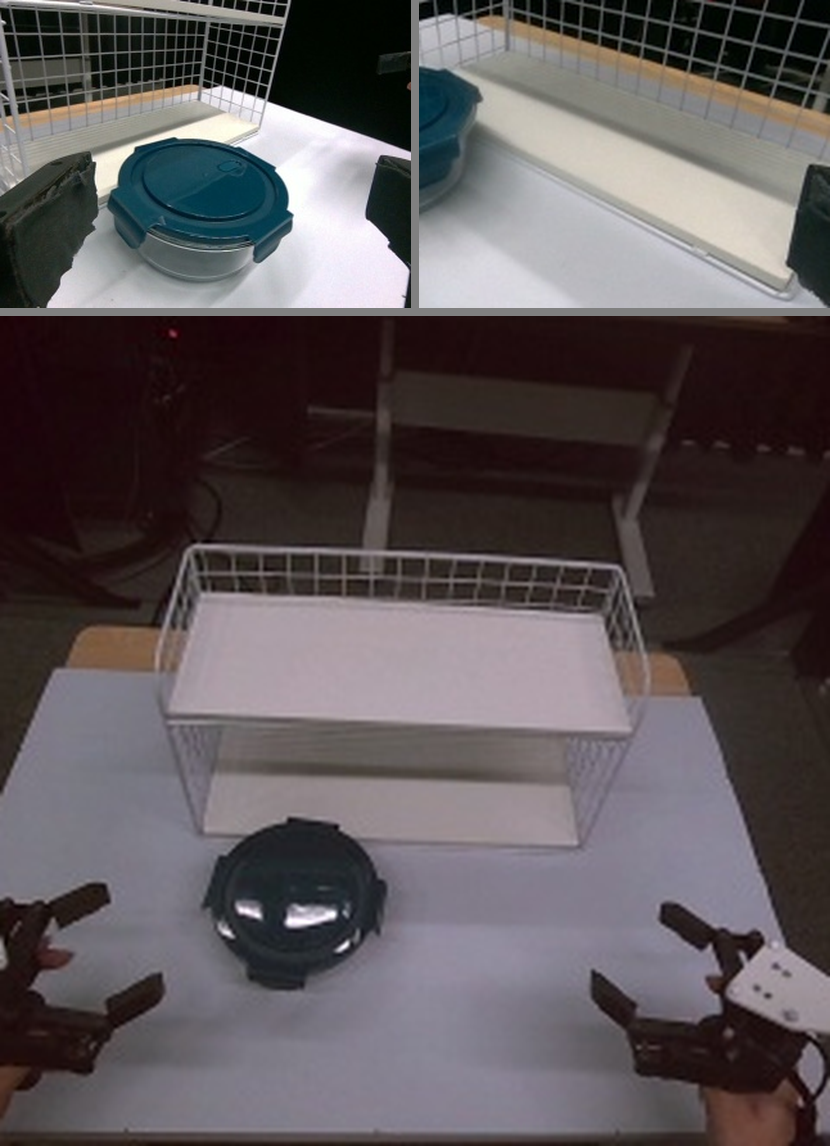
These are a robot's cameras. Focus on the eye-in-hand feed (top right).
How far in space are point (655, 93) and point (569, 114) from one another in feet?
0.37

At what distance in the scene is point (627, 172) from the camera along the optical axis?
374 mm

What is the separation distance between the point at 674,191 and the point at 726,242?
59 mm

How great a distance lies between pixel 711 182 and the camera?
373 mm

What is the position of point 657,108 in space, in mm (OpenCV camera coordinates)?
(30, -45, 470)

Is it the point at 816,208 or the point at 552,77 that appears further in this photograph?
the point at 552,77

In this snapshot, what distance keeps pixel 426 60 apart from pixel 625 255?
1.267 feet

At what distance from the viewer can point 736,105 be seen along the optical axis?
46.9 cm

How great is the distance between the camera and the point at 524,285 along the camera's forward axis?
0.28 m

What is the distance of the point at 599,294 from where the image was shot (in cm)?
28.2

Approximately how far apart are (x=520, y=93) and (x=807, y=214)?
40.8 cm

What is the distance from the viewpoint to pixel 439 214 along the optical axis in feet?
1.05

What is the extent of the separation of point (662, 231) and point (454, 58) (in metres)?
0.37

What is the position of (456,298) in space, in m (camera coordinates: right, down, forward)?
(-0.100, 0.086, 0.263)

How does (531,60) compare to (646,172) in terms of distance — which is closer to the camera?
(646,172)

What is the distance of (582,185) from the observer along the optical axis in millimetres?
359

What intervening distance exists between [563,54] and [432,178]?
0.33m

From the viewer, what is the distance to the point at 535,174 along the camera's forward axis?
0.38 meters

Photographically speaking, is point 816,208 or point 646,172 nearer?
point 816,208

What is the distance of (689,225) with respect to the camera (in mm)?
327

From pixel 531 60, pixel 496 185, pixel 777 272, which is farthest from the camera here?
pixel 531 60

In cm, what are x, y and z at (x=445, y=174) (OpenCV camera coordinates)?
(-12.2, 1.4, 30.3)

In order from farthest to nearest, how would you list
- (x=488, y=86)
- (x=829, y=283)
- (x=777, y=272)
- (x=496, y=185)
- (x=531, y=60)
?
(x=531, y=60), (x=488, y=86), (x=496, y=185), (x=777, y=272), (x=829, y=283)
